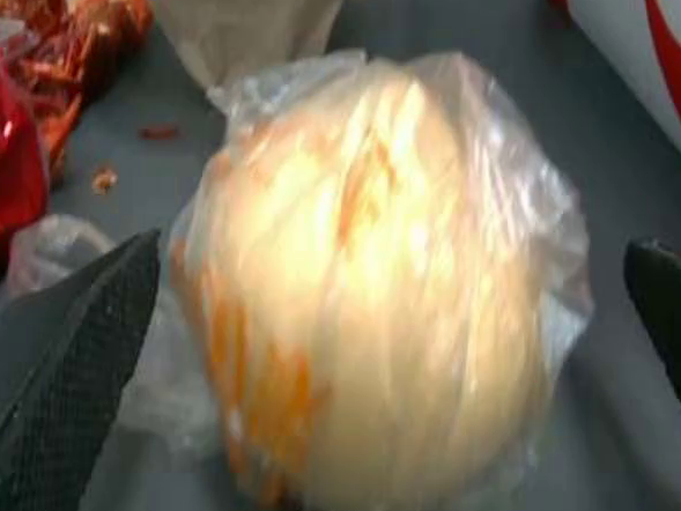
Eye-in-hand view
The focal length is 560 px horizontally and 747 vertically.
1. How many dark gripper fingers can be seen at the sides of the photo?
Two
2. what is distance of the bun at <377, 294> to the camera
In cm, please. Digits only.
9.5
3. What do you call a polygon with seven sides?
A heptagon
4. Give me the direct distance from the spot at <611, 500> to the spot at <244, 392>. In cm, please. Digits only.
7.4
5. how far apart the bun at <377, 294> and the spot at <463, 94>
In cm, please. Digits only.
3.6
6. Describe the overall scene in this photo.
A pale, rounded item with orange streaks sits in clear plastic on a dark grey surface. Shredded orange-red material and something shiny and red are at the left, with a brown object at the top and a white object with red markings at the top right. Dark textured gripper fingers reach in from the sides.
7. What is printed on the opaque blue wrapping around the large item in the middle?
The wrapping around the middle item is clear plastic, not opaque blue.
